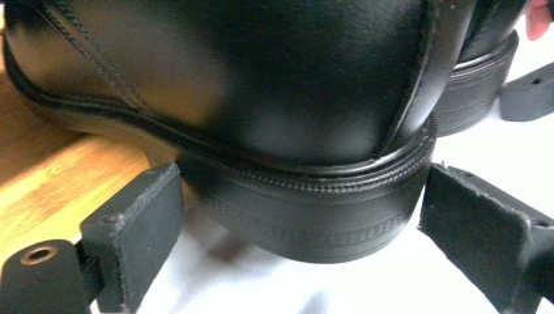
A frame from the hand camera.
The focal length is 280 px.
the point at (55,213) camera range:
14 centimeters
the point at (204,234) camera range:
14 centimeters
the point at (400,275) camera range:
13 centimeters
the point at (123,94) camera range:
9 centimeters
the point at (21,29) camera range:
10 centimeters
the point at (174,123) camera range:
9 centimeters
